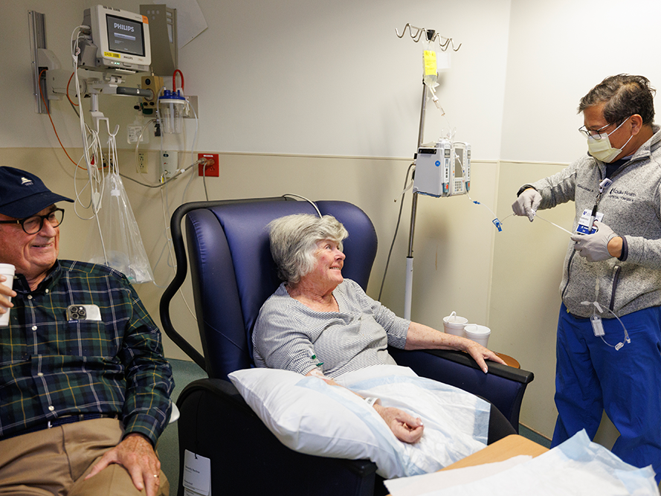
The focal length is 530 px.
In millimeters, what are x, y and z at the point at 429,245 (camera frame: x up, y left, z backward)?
(11, -479, -2581)

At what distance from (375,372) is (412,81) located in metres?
1.43

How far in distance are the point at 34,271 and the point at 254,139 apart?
164cm

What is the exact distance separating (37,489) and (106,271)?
58 cm

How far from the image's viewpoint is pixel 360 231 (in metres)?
2.04

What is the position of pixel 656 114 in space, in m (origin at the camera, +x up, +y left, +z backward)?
(0.48, -1.18, -1.92)

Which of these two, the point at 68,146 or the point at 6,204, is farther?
the point at 68,146

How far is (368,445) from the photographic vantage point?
115 cm

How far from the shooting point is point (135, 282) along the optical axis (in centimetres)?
265

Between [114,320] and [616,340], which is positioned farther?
[616,340]

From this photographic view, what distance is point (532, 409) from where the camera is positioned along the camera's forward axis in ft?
8.04

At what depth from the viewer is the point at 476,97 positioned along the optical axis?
7.82ft

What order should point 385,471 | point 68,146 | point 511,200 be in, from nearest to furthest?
1. point 385,471
2. point 511,200
3. point 68,146

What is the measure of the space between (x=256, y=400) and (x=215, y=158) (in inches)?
76.8

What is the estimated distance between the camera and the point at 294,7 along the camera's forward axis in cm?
267

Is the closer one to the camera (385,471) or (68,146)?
(385,471)

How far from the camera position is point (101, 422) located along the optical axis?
1380 millimetres

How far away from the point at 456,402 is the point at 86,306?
3.44 ft

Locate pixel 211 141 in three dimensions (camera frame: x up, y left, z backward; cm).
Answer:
(59, 66, -295)

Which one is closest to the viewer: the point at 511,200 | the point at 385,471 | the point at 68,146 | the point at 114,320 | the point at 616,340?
the point at 385,471

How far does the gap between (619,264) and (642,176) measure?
0.30 metres

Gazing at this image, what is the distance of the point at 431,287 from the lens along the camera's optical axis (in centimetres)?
261

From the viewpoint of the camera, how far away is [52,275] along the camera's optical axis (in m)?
1.42
